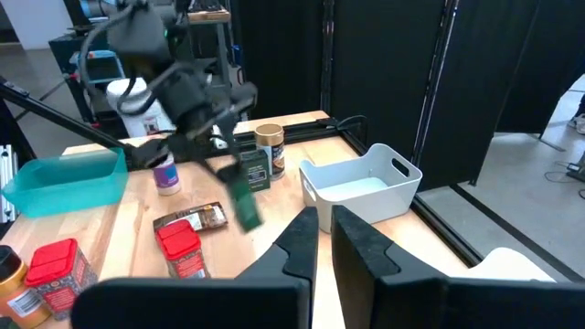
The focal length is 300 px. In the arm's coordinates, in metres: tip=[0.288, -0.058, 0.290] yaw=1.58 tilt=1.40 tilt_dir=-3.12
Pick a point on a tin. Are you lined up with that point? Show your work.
Tin: at (244, 203)
Going straight down, the gripper lands: below the image
Gap right in the image ≈ -0.087 m
Gap up in the image ≈ 0.222 m
Image right, in the arm's axes = (cos(yaw), sin(yaw)) = (cos(1.58), sin(1.58)) = (-0.009, 1.000)
Image up, in the arm's axes = (-sin(yaw), cos(yaw)) = (-1.000, -0.009)
Move = gap right · image right + gap up · image up = -0.087 · (-0.009, 1.000) + 0.222 · (-1.000, -0.009) = (-0.221, -0.089) m
Target = tip + move = (0.288, -0.058) + (-0.221, -0.089) = (0.067, -0.147) m
Distance to move = √((-0.221)² + (-0.089)²) = 0.238 m
Lined up (within 0.02 m)? 0.238 ≥ 0.02, so no
